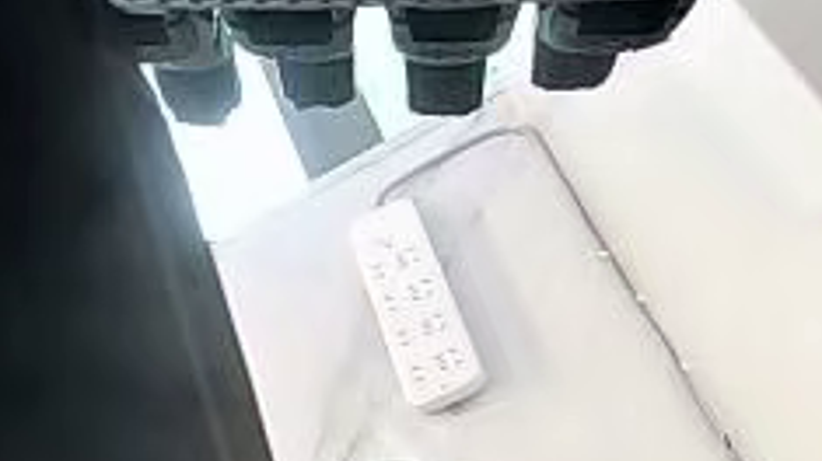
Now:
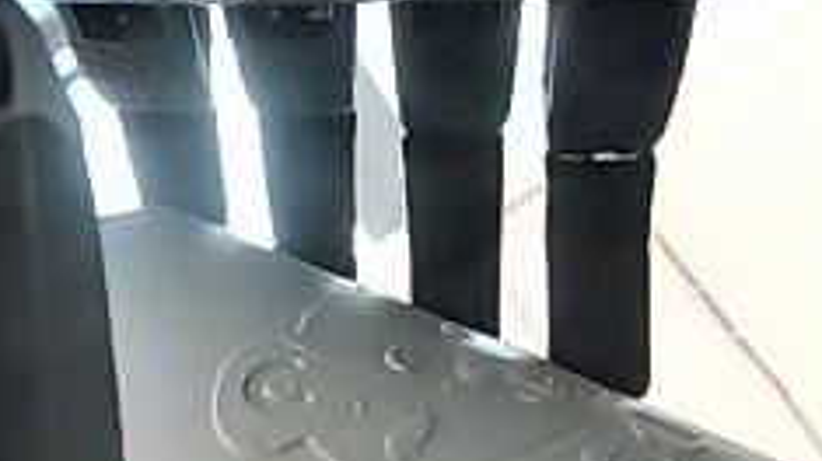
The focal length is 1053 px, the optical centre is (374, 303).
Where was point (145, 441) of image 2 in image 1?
hidden
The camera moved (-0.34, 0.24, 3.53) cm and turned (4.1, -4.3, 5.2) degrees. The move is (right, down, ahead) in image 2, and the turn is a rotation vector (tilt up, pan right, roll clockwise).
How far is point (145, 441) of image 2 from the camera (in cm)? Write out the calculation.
Match in image 1: hidden, so can't triangulate
Estimated depth ≈ 10.8 cm
